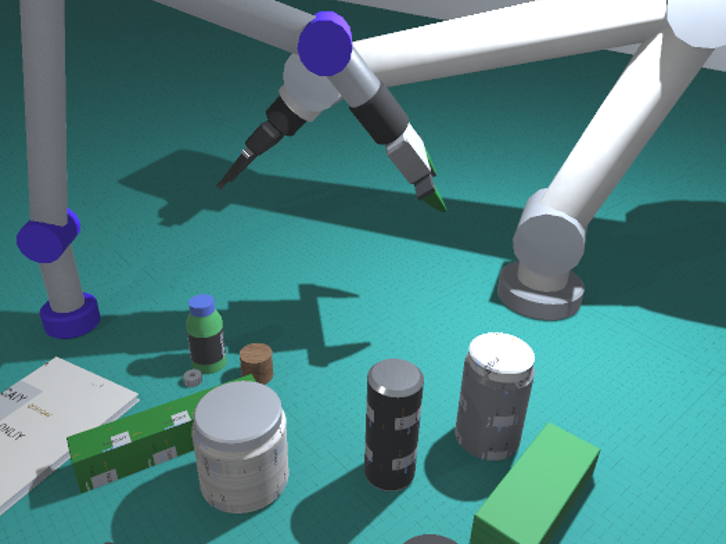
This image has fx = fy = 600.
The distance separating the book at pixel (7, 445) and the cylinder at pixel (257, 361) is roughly 27.3 centimetres.
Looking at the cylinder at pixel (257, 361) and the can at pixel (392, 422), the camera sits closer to the can.
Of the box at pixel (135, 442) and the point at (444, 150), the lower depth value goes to the box at pixel (135, 442).
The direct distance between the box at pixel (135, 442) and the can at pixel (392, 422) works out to 26.2 centimetres.
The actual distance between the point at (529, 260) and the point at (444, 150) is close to 70.5 centimetres.
